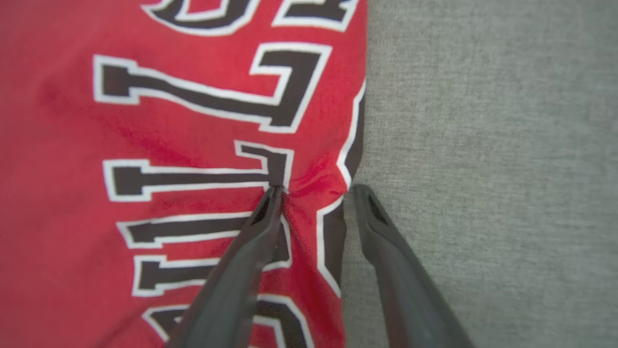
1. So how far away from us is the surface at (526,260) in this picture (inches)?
3.3 inches
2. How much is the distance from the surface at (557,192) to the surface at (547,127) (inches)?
0.9 inches
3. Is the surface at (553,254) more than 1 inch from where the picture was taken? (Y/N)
Y
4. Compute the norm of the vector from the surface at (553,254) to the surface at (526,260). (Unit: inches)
0.4 inches
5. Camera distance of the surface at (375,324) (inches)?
3.5 inches
